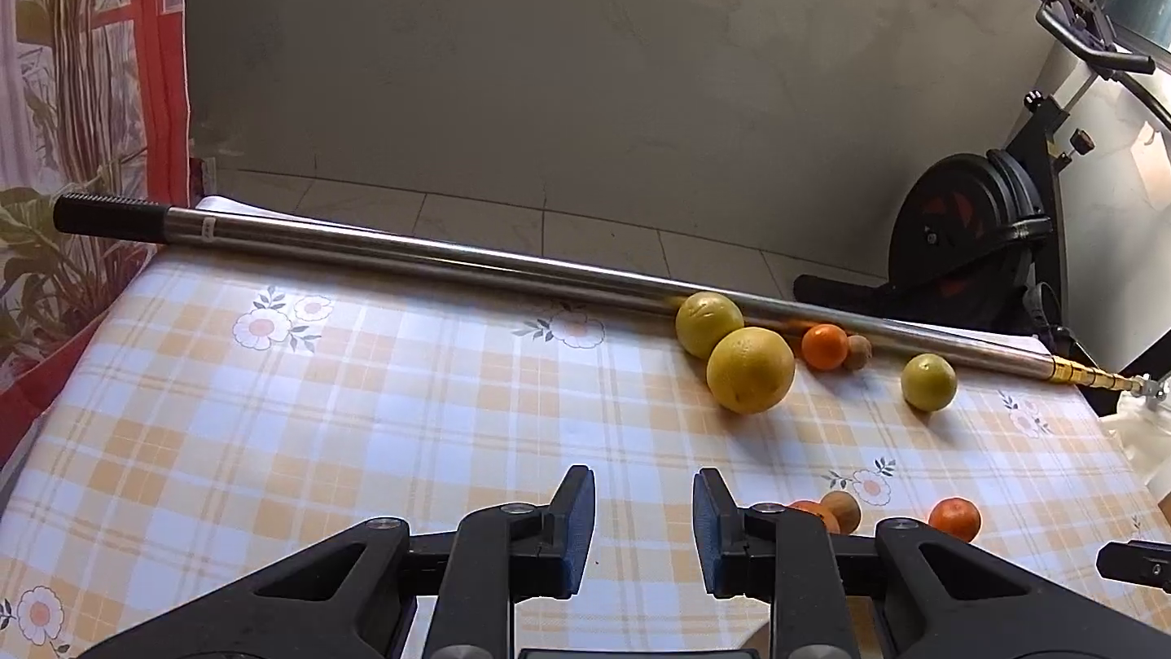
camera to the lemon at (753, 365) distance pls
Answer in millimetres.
Approx. 372 millimetres
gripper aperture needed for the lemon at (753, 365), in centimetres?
Approx. 5.8 centimetres
